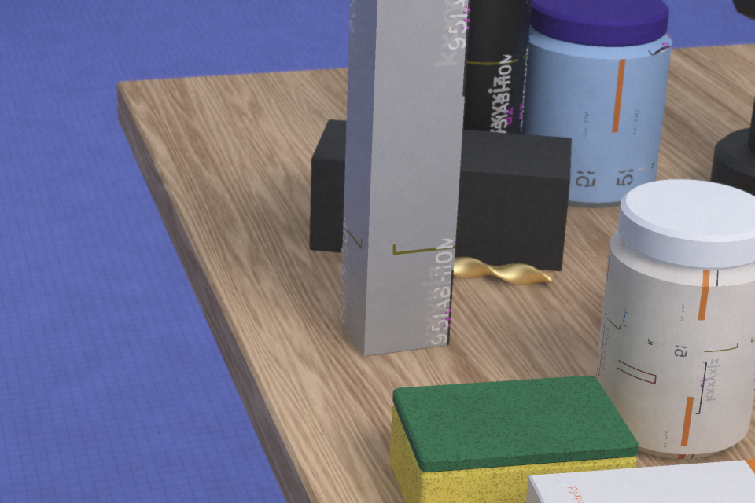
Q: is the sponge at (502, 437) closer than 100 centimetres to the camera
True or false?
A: true
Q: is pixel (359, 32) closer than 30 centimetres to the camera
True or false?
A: false
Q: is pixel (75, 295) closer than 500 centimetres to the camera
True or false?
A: true
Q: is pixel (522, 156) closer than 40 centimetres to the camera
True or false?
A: false
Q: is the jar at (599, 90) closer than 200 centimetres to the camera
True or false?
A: true
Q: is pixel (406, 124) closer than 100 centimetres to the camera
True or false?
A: true
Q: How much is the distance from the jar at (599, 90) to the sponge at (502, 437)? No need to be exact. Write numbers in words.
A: thirty-two centimetres
